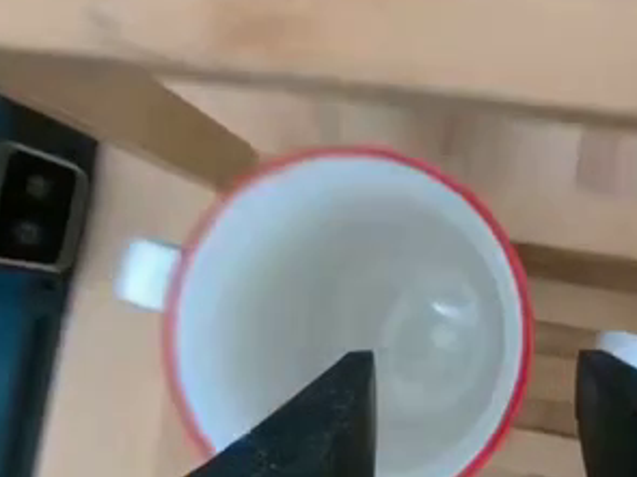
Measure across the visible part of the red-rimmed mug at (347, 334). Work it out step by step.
Real size: about 8.1 cm
Edges: (184, 416), (514, 251)
Size in the image = sqrt((514 - 184)^2 + (416 - 251)^2) = 369 px
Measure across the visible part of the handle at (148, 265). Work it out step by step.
Real size: about 1.6 cm
Edges: (135, 305), (157, 242)
Size in the image = sqrt((157 - 135)^2 + (305 - 242)^2) = 67 px
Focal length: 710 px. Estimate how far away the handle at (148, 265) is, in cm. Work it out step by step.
Distance = focal length * real size / size in the image = 710 * 1.6 / 67 = 17.0 cm
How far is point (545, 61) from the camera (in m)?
0.093
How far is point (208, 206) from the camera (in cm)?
27.5
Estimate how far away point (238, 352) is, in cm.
16.8
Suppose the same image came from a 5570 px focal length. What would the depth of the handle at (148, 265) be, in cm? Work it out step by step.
Distance = focal length * real size / size in the image = 5570 * 1.6 / 67 = 133.0 cm
